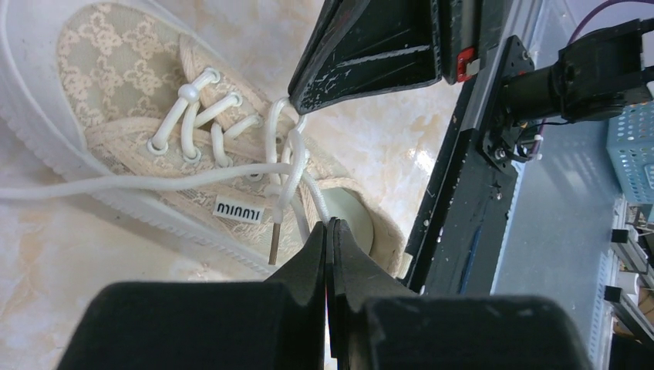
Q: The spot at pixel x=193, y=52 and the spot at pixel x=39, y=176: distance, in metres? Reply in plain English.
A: From the spot at pixel x=193, y=52 to the spot at pixel x=39, y=176 it is 0.101 m.
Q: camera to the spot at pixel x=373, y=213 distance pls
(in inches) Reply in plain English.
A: The spot at pixel x=373, y=213 appears at a camera distance of 8.5 in.
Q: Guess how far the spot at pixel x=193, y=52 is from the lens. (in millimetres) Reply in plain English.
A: The z-distance from the camera to the spot at pixel x=193, y=52 is 168 mm.
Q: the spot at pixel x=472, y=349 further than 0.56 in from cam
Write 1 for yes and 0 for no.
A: 1
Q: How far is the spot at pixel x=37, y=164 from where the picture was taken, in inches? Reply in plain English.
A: The range from the camera to the spot at pixel x=37, y=164 is 6.6 in.
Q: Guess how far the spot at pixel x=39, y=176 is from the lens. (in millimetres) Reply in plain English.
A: The spot at pixel x=39, y=176 has a depth from the camera of 168 mm.
